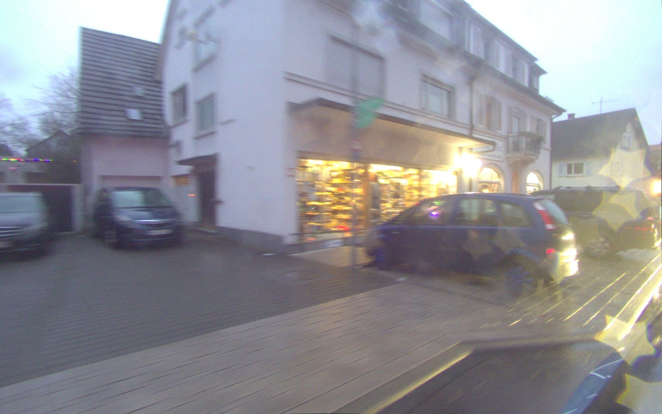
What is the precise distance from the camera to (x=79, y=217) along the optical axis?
11984mm

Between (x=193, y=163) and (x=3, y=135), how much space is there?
84.7ft

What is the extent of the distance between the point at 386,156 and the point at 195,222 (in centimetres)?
769

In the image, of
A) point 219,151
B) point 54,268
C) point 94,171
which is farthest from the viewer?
point 94,171

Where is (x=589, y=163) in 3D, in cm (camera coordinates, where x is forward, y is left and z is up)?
(3317, -2551, 369)

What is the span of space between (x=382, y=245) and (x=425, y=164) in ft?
21.7

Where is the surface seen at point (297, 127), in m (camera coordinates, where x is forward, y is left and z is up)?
(8.95, 0.77, 1.89)

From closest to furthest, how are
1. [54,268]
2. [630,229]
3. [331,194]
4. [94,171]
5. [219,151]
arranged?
1. [54,268]
2. [630,229]
3. [219,151]
4. [331,194]
5. [94,171]

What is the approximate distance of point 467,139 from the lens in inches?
525

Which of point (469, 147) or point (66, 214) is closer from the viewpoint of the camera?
point (66, 214)

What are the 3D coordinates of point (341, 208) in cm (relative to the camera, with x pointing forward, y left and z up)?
(1252, -55, -21)

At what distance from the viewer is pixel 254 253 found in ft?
28.4

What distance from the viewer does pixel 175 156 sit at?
14.8 metres

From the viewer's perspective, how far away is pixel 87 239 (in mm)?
10513

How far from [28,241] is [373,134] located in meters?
9.16

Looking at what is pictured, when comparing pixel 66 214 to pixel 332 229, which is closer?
pixel 332 229

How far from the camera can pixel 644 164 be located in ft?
117

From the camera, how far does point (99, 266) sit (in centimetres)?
679

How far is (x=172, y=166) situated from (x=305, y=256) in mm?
9871

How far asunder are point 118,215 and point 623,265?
40.0ft

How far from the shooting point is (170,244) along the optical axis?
966 centimetres

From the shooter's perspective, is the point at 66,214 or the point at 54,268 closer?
the point at 54,268

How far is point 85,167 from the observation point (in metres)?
13.8
